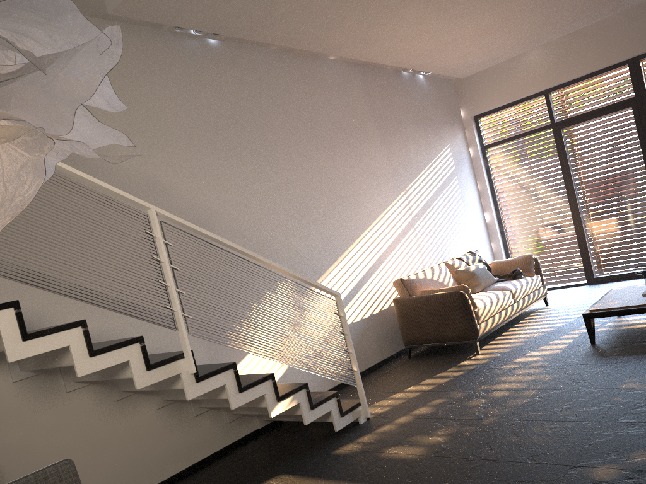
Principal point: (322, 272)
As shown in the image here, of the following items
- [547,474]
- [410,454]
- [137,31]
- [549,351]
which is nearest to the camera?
[547,474]

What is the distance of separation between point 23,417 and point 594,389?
381 centimetres

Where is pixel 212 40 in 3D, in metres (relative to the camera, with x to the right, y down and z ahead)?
(-1.01, -2.13, 5.11)

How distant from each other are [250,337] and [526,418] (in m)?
1.92

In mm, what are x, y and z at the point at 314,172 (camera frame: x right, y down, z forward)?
(-90, -1061, 5901)

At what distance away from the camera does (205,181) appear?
4.79m

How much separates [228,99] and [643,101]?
5582 mm

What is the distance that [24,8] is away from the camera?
76 cm

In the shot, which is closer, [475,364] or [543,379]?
[543,379]

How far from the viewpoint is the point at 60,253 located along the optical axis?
2.82 metres

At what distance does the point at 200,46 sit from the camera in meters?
4.99

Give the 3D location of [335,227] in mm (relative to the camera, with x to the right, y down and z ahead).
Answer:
(139, -492, 6025)

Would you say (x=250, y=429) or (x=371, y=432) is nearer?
(x=371, y=432)

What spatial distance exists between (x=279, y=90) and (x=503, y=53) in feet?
11.8

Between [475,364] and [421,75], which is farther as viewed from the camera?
[421,75]

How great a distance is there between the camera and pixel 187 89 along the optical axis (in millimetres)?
4807

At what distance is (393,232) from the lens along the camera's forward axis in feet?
22.5

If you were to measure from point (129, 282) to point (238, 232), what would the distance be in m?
1.98

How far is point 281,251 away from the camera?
5352 mm

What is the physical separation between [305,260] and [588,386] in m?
2.76

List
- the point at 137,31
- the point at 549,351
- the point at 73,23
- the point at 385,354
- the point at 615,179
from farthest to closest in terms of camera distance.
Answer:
the point at 615,179
the point at 385,354
the point at 549,351
the point at 137,31
the point at 73,23

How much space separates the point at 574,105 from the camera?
26.0 feet

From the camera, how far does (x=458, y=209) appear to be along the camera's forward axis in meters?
8.23
